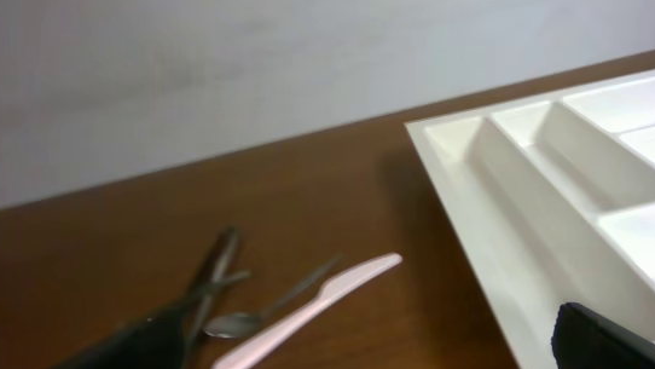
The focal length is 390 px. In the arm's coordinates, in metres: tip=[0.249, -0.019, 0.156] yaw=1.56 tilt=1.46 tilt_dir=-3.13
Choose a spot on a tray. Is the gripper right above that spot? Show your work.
Tray: at (593, 176)
Spot straight below the gripper: below the picture
Offset right in the picture ≈ 0.196 m
Offset up in the picture ≈ 0.272 m
Picture right, in the arm's axes = (cos(yaw), sin(yaw)) = (cos(1.56), sin(1.56)) = (0.011, 1.000)
Picture up, in the arm's axes = (-sin(yaw), cos(yaw)) = (-1.000, 0.011)
Move = offset right × picture right + offset up × picture up = 0.196 × (0.011, 1.000) + 0.272 × (-1.000, 0.011) = (-0.270, 0.199) m
Target = tip + move = (0.249, -0.019) + (-0.270, 0.199) = (-0.021, 0.180) m
Length of the move = √((-0.270)² + 0.199²) = 0.335 m
Lined up (within 0.02 m)? 0.335 ≥ 0.02, so no
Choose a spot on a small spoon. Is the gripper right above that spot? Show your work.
Small spoon: at (239, 324)
Spot straight below the gripper: below the picture
Offset right in the picture ≈ -0.138 m
Offset up in the picture ≈ 0.145 m
Picture right, in the arm's axes = (cos(yaw), sin(yaw)) = (cos(1.56), sin(1.56)) = (0.011, 1.000)
Picture up, in the arm's axes = (-sin(yaw), cos(yaw)) = (-1.000, 0.011)
Move = offset right × picture right + offset up × picture up = -0.138 × (0.011, 1.000) + 0.145 × (-1.000, 0.011) = (-0.147, -0.136) m
Target = tip + move = (0.249, -0.019) + (-0.147, -0.136) = (0.102, -0.155) m
Length of the move = √((-0.147)² + (-0.136)²) = 0.200 m
Lined up (within 0.02 m)? 0.200 ≥ 0.02, so no
